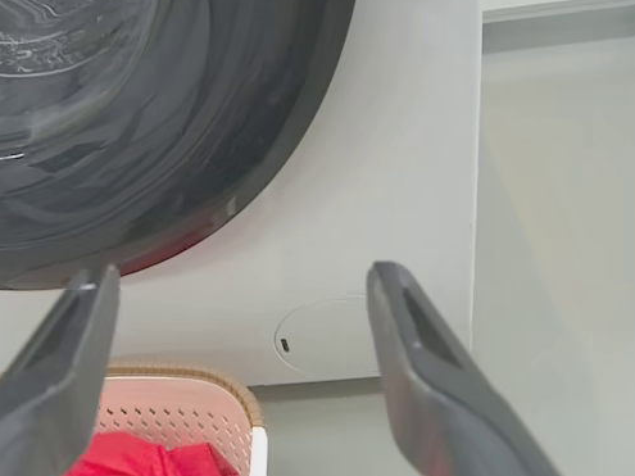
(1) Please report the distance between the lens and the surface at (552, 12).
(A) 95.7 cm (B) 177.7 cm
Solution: (A)
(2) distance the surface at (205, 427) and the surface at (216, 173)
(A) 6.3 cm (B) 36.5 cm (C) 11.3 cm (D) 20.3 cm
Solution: (D)
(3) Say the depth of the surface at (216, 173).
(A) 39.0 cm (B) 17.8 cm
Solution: (A)
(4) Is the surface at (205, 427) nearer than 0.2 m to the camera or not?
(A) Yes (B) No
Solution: (B)
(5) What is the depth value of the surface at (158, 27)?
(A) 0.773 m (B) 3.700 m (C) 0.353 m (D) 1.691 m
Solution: (C)
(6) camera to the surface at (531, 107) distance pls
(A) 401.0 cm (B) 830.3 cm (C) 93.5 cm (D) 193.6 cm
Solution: (C)
